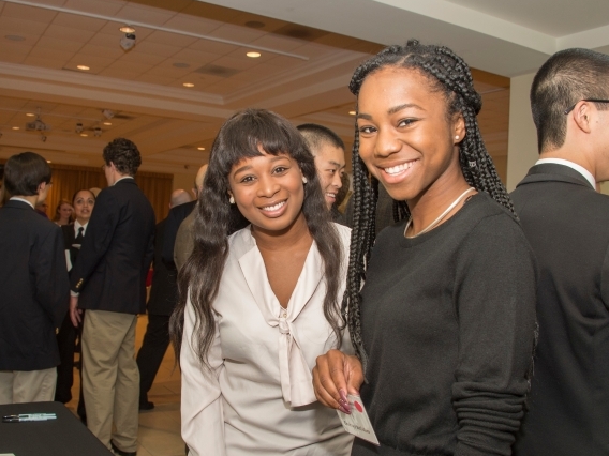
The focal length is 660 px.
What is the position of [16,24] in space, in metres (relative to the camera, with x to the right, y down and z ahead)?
(-3.11, -2.20, 7.11)

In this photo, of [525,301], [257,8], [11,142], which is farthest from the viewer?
[11,142]

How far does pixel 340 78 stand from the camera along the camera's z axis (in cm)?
829

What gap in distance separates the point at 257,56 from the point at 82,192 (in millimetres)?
3084

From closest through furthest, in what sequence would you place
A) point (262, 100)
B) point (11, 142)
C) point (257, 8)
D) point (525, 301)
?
point (525, 301) < point (257, 8) < point (262, 100) < point (11, 142)

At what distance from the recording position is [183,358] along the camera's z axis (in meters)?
1.64

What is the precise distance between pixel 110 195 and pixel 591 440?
3137 mm

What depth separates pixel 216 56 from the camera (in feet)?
26.5

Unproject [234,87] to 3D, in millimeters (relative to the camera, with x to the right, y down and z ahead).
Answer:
(-1039, -2081, 9744)

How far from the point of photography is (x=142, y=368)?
5.01 metres

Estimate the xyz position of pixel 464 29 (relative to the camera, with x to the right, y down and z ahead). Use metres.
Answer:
(1.35, -1.67, 5.59)

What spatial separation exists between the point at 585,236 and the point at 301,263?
0.69m

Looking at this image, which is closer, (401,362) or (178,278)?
(401,362)

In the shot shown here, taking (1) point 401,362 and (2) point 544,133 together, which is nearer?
(1) point 401,362

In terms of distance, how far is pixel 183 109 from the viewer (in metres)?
10.5

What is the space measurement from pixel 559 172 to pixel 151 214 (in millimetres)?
3052

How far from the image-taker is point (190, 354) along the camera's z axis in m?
1.63

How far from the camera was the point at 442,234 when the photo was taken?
3.43ft

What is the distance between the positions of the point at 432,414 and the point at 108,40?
24.3 ft

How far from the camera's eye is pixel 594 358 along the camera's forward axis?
4.50ft

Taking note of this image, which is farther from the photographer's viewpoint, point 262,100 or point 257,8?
point 262,100

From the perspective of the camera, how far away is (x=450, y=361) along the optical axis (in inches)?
39.3

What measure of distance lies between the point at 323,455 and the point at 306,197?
0.67 m
